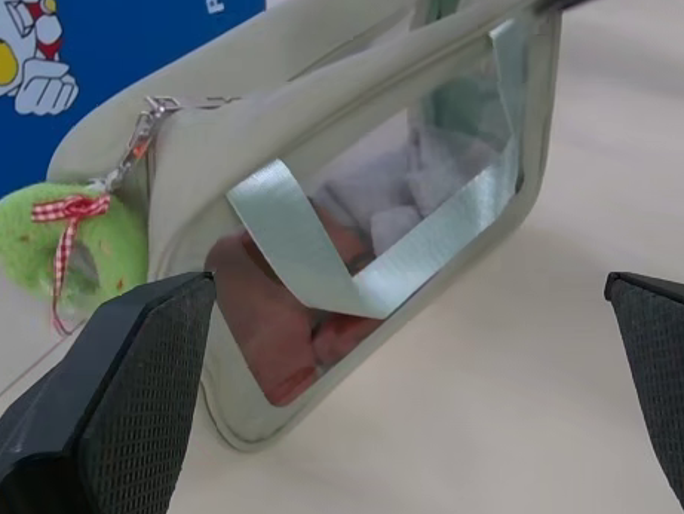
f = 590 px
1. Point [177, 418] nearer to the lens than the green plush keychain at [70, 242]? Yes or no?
yes
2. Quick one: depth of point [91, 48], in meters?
0.394 meters
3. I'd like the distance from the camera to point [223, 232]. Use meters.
0.190 meters
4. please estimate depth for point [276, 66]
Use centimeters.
24.8 centimeters
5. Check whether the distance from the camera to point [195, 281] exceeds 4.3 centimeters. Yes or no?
yes
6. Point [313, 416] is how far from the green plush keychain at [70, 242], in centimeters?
13.8 centimeters
